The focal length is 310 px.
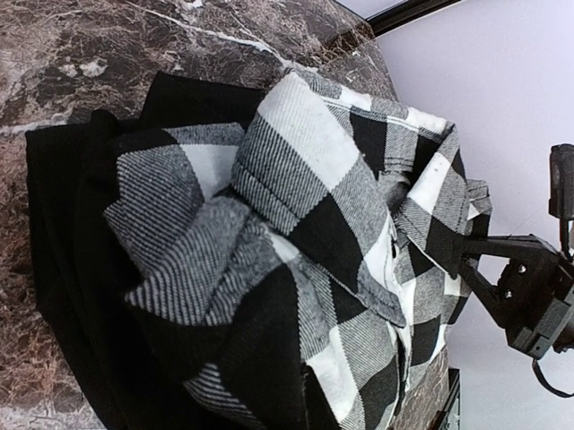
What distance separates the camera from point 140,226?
0.235 ft

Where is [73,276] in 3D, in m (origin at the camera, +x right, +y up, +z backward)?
(-0.080, -0.024, -0.101)

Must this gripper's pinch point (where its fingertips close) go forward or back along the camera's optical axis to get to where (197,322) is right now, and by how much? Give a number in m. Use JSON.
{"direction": "back", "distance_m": 0.032}

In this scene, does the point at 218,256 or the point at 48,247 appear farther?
the point at 48,247

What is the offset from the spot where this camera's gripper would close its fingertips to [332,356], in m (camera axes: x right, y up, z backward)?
(0.016, 0.005, -0.007)

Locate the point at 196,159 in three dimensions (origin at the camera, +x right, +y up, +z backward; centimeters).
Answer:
(-2.3, 1.5, -8.2)

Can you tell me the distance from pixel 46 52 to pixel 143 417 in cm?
17.9

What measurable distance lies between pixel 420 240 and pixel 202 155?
13.3 cm

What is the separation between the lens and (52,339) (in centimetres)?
10.7

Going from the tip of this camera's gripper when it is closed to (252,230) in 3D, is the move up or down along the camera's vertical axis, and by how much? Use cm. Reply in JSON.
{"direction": "up", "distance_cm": 5.0}

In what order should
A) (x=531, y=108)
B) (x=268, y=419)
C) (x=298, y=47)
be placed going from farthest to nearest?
(x=531, y=108)
(x=298, y=47)
(x=268, y=419)

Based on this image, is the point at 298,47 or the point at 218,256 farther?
the point at 298,47

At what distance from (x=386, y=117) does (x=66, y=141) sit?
0.493ft

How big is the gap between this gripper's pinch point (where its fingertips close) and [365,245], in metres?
0.06

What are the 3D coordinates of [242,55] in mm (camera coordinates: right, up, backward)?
(-29, 128, -221)

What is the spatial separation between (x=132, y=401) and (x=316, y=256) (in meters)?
0.08

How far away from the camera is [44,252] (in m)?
0.10

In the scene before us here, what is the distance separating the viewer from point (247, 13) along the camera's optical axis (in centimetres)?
23.2

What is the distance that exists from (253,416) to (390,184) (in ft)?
0.45

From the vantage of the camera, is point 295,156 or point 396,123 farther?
point 396,123

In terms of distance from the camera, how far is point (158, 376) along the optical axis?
84 mm

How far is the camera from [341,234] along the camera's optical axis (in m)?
0.10

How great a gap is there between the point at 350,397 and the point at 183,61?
21.1 centimetres

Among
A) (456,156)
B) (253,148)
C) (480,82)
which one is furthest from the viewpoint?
(480,82)

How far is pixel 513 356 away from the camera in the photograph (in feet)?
1.45

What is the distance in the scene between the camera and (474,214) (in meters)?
0.20

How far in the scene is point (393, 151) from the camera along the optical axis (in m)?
0.15
